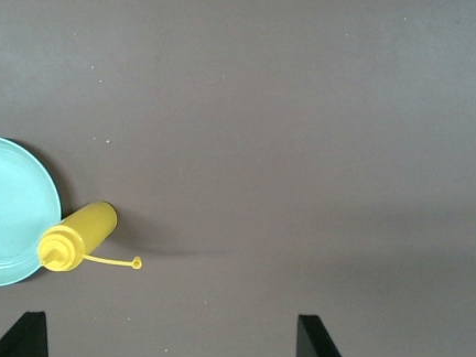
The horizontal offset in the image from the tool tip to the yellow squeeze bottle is 12 centimeters left.
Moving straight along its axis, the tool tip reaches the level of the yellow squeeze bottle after 24 centimeters.
